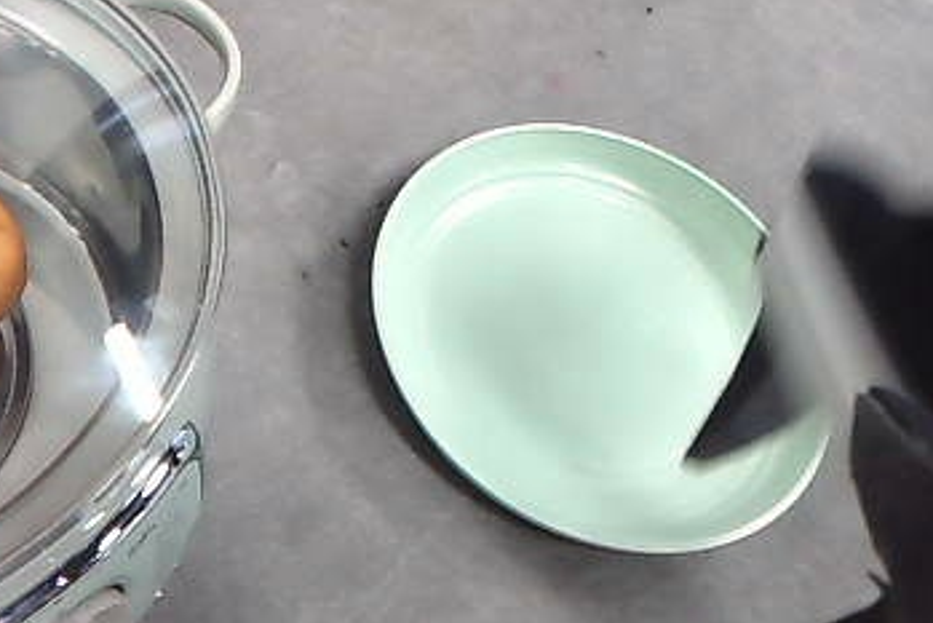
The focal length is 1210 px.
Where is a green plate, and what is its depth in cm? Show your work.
Location: (568, 290)
Edges: (522, 127), (656, 552)
Apparent size = √((656 − 522)² + (552 − 127)²) = 446 px
Physical size ≈ 20.0 cm
Depth = focal length × physical size / apparent size = 1210 × 20.0 / 446 = 54.3 cm
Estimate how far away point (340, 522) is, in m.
0.449
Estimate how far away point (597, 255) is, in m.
0.557
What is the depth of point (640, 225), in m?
0.575
